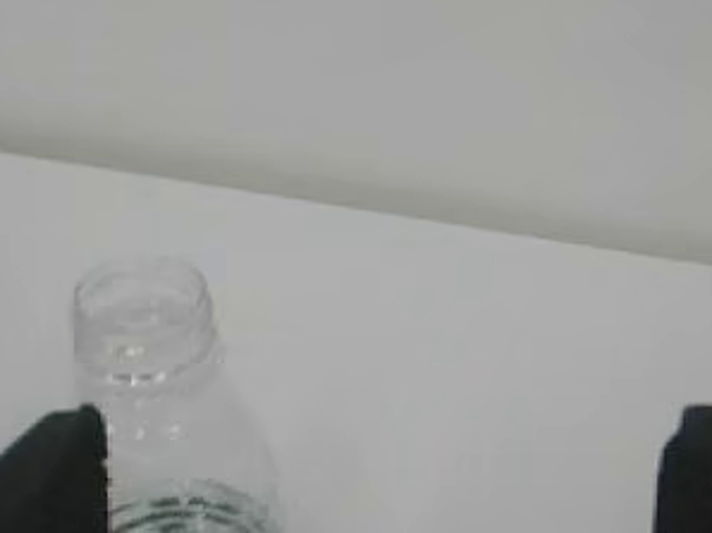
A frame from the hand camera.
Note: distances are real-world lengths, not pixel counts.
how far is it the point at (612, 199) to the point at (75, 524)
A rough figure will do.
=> Best guess: 48 centimeters.
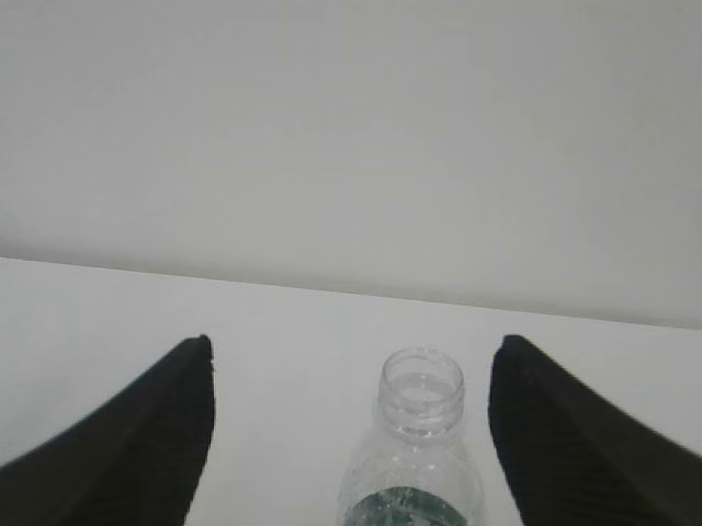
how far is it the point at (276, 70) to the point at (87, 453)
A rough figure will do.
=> Best guess: 41 centimeters.
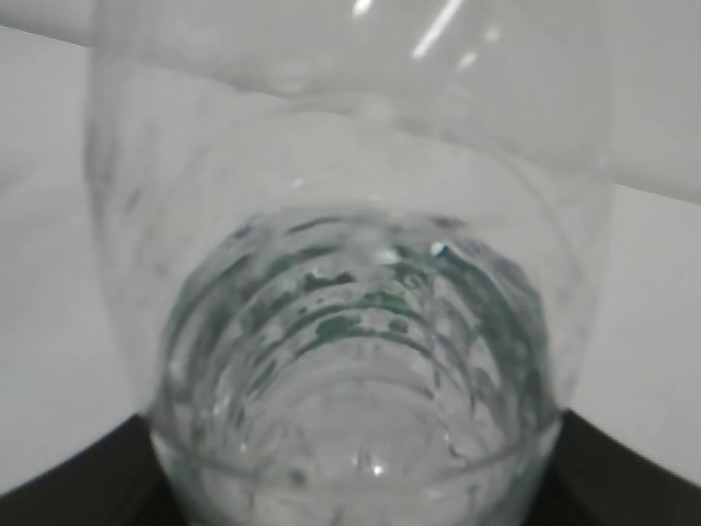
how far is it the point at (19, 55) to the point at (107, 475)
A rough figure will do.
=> Best guess: 71 centimeters.
